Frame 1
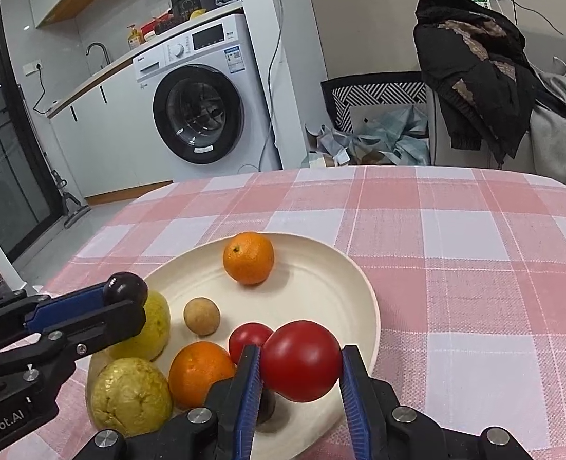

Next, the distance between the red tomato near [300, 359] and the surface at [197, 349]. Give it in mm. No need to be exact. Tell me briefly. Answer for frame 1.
Estimated: 81 mm.
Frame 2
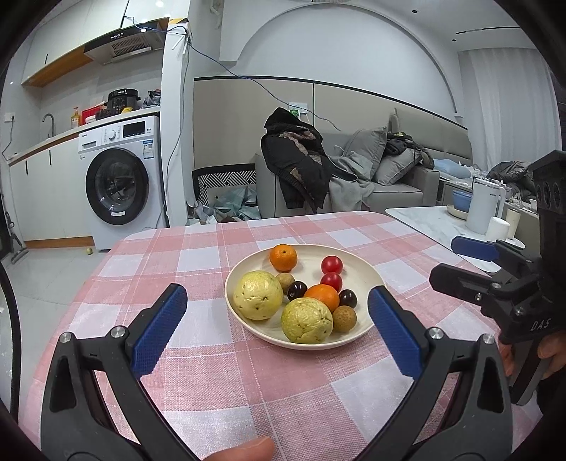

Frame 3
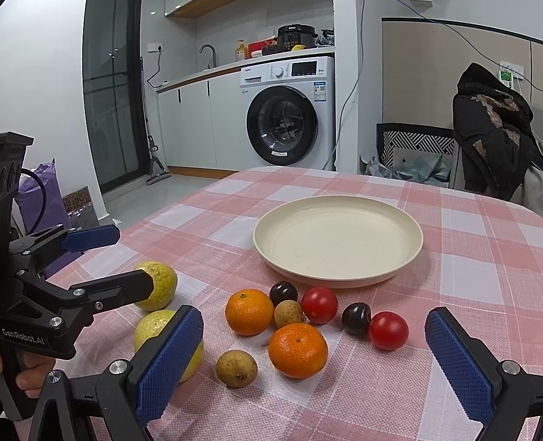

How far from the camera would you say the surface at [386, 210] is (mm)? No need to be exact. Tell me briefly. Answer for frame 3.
Roughly 342 mm.
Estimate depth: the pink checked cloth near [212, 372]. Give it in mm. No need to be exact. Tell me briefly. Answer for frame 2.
About 184 mm.
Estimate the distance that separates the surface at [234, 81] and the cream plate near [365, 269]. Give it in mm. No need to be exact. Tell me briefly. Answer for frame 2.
Roughly 1990 mm in a straight line.
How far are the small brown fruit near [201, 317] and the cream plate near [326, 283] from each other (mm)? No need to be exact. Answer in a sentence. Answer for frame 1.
My estimate is 89 mm.
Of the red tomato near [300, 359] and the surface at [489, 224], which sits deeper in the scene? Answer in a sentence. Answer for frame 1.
I think the surface at [489, 224].
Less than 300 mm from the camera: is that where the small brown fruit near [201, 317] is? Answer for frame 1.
yes
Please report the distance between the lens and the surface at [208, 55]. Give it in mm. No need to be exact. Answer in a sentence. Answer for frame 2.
It's 1496 mm away.
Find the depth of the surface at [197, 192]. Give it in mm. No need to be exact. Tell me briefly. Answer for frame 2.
1973 mm.
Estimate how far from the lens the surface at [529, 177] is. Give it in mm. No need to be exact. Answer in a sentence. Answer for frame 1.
It's about 296 mm away.
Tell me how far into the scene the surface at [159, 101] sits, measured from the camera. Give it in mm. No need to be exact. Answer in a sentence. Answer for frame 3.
That's 2239 mm.
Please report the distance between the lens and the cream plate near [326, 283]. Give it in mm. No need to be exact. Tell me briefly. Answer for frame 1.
214 mm.
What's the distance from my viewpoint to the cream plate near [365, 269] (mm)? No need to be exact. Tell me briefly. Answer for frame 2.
Close to 332 mm.
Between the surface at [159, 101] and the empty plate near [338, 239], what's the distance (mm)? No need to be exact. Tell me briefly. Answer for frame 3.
About 2530 mm.
